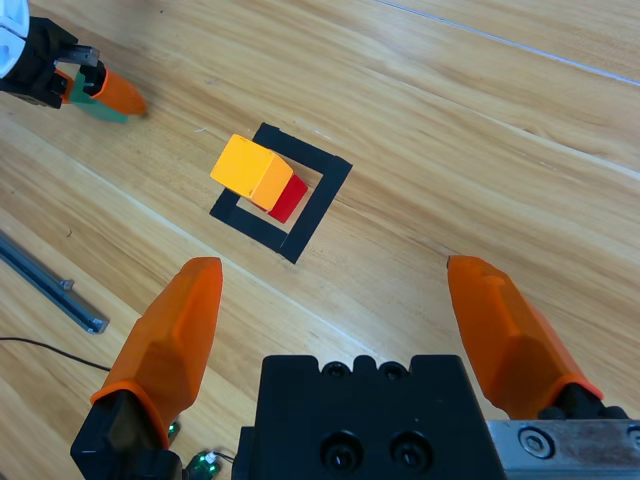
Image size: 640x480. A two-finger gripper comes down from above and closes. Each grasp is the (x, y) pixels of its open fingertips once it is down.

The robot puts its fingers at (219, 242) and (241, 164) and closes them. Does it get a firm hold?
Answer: No

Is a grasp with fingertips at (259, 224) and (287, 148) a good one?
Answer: Yes

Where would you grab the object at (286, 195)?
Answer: [[236, 213], [283, 148]]

